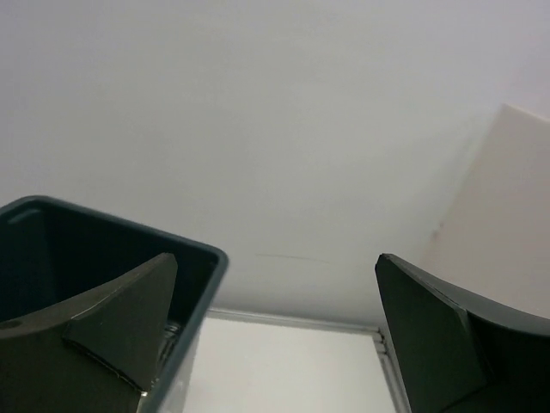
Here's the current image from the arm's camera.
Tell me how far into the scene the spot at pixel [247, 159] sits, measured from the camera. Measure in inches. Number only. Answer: 24.1
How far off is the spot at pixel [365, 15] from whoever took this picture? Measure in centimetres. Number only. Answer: 50.0
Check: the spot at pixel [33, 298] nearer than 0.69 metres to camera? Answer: yes
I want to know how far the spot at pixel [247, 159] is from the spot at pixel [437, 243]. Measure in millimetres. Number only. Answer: 439
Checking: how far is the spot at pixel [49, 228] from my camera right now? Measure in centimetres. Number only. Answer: 39.9
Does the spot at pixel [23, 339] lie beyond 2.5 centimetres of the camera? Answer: yes
